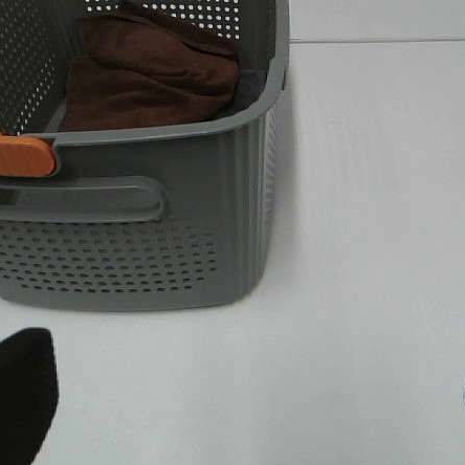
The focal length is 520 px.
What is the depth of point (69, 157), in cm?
25.4
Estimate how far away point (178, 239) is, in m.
0.311
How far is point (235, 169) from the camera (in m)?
0.268
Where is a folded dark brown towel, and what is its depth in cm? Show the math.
Position in the image: (151, 73)
Opposite edges: (69, 65), (239, 65)
Apparent span = 239 - 69 = 170 px
Real span ~ 17.0 cm
Distance = focal length * real span / apparent span = 520 * 17.0 / 170 = 52.0 cm
